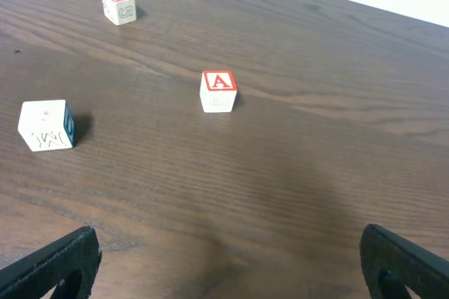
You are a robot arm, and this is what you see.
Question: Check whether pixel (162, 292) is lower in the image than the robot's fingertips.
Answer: yes

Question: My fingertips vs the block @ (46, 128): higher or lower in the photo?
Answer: lower

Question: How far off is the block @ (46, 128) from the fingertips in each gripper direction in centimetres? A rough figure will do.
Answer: left 14; up 0; forward 12

